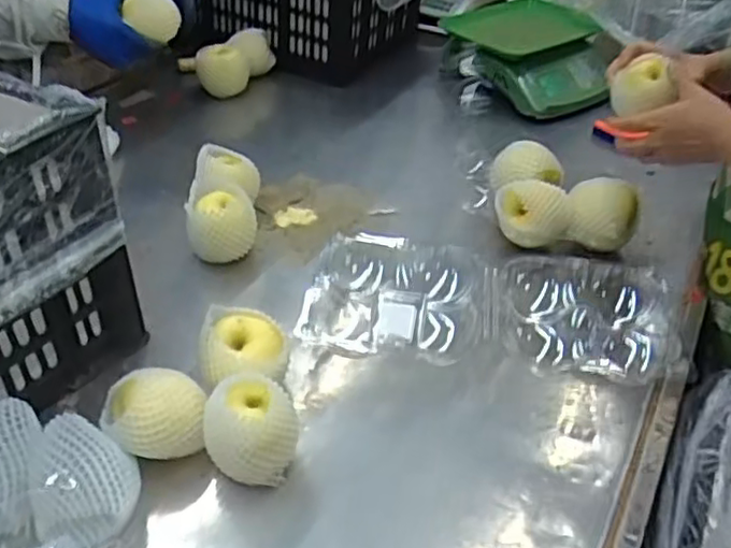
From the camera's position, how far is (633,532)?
60.0cm

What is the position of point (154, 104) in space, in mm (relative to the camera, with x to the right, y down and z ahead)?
(-398, -320, 1356)

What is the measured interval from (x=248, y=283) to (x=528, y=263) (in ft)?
1.19

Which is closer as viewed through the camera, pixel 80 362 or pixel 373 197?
pixel 80 362

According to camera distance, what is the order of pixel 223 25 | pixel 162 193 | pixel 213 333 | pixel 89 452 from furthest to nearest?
1. pixel 223 25
2. pixel 162 193
3. pixel 213 333
4. pixel 89 452

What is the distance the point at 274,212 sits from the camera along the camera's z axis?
107.1 cm

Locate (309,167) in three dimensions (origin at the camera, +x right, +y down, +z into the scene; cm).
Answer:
(-9.9, -18.8, 125.3)

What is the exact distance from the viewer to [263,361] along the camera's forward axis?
0.70 metres

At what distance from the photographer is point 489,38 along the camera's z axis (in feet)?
4.80

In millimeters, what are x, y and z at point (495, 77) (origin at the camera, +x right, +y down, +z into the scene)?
(252, -381, 1369)

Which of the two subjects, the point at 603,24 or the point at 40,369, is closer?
the point at 40,369

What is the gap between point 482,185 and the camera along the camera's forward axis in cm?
102.1

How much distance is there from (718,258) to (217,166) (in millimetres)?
665

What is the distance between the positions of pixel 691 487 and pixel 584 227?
40.0 cm

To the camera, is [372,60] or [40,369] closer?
[40,369]

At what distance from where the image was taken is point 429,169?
4.212 feet

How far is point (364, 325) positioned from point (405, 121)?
0.61m

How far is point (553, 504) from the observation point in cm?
66.6

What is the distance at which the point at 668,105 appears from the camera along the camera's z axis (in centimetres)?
80.9

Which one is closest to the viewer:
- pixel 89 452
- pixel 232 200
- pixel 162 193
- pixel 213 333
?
pixel 89 452

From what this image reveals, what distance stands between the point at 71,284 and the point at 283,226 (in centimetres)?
38.1

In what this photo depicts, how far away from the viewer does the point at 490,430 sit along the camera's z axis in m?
0.75

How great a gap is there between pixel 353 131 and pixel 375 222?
0.28 metres
